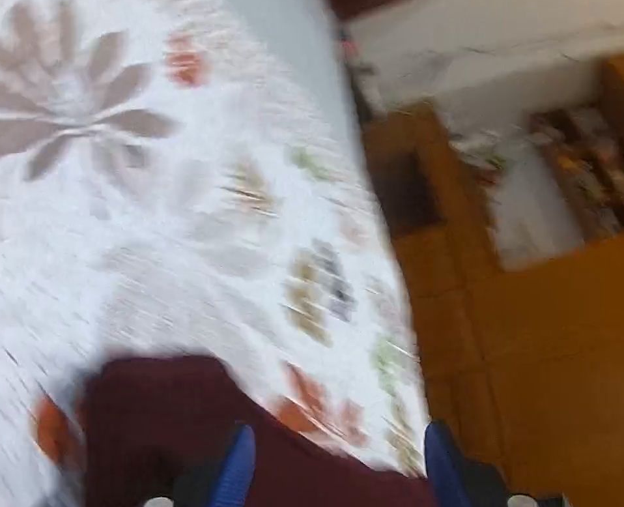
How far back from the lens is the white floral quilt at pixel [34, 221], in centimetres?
Roughly 15.0 centimetres.
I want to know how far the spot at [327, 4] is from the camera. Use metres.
Approximately 1.481 metres.
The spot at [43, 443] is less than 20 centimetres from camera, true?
Yes.
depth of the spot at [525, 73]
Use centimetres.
Around 200.2 centimetres.
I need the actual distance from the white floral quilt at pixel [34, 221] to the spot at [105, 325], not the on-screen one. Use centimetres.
I get 6.1 centimetres.
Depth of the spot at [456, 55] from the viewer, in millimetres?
Depth: 1920 millimetres.
